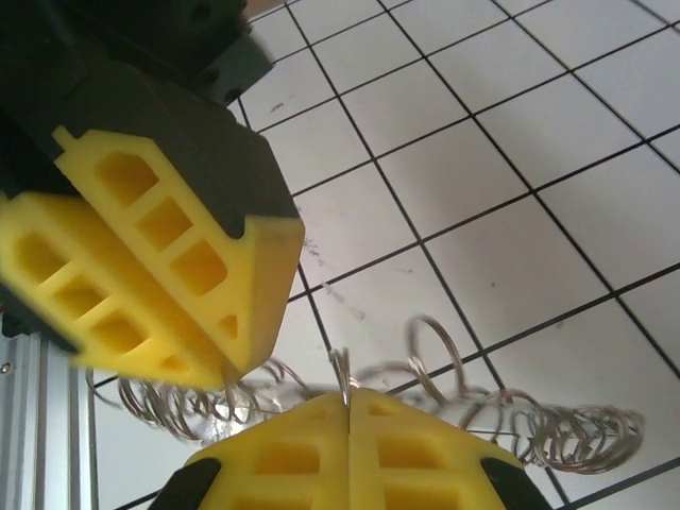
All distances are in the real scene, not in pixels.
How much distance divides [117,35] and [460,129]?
13.49 inches

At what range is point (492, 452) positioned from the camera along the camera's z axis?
64mm

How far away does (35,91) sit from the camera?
0.260 feet

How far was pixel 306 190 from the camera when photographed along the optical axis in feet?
1.29

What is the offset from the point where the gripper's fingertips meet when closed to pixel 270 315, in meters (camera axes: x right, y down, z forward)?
(-0.019, -0.021, 0.008)

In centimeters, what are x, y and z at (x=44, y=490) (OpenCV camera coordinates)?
(-22.6, 17.6, 31.8)

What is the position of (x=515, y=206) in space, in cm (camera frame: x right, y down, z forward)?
(14.2, -4.3, 33.8)

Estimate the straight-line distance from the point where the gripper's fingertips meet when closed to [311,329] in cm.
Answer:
23.8

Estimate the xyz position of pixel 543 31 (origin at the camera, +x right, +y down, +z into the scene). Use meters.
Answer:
(0.206, -0.230, 0.419)

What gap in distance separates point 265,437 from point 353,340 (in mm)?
250

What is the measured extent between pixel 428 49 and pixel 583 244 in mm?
267

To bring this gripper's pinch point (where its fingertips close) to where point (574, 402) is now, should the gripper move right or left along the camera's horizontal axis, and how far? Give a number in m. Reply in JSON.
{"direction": "right", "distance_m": 0.148}

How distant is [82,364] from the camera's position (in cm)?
10.1

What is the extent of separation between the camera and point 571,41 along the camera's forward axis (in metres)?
0.41

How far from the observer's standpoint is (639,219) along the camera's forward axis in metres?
0.31

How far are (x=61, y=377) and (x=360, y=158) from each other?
1.083ft

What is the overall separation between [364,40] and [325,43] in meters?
0.05

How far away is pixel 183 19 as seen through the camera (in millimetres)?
103

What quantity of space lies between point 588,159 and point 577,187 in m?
0.03

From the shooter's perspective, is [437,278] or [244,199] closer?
[244,199]

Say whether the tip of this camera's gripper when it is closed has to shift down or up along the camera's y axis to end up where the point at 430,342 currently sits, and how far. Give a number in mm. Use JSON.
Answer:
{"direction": "down", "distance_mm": 26}

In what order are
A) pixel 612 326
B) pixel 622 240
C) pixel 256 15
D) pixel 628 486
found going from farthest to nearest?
pixel 256 15
pixel 622 240
pixel 612 326
pixel 628 486

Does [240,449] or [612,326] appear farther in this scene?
[612,326]

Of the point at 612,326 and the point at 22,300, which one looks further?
the point at 612,326

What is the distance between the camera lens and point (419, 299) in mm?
321

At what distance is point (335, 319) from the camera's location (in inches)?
12.95

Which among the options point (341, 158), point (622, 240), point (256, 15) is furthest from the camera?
point (256, 15)
